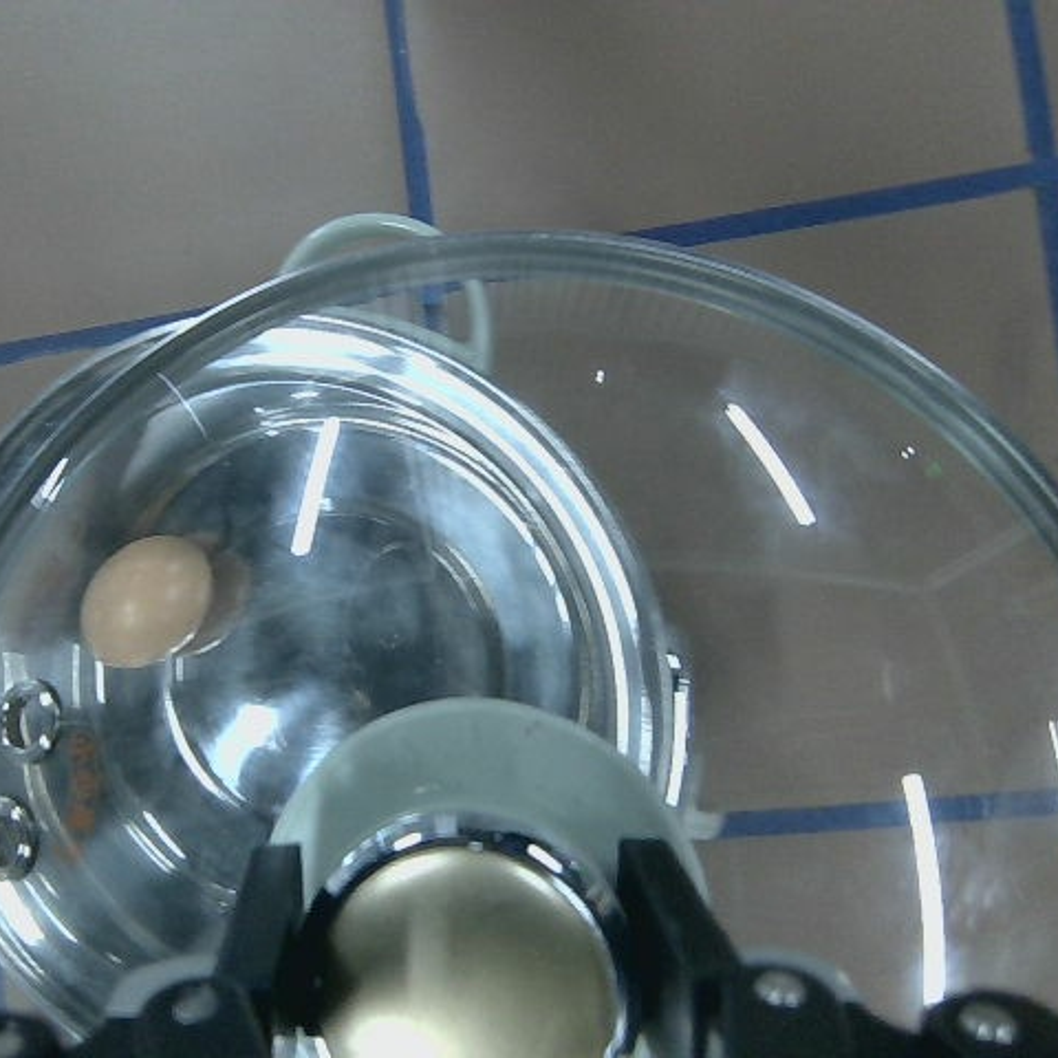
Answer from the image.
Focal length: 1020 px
### The lid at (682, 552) is the target. Does the smooth tan egg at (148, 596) need to go farther from the camera or closer to it to reach it? Answer with one word.
farther

### In the photo, is the lid further right or further left than the smooth tan egg?
right

### width of the smooth tan egg more than 18 millimeters?
yep

